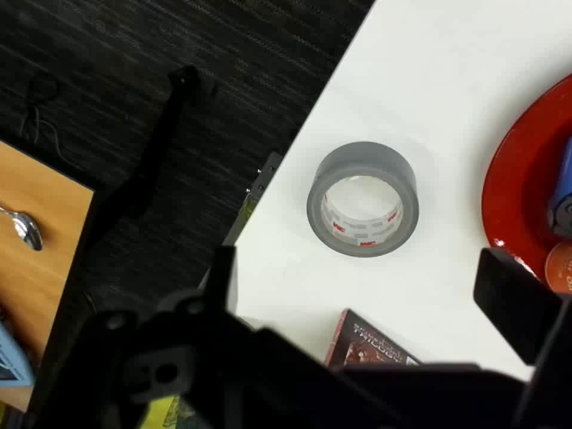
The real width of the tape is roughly 9.9 centimetres.
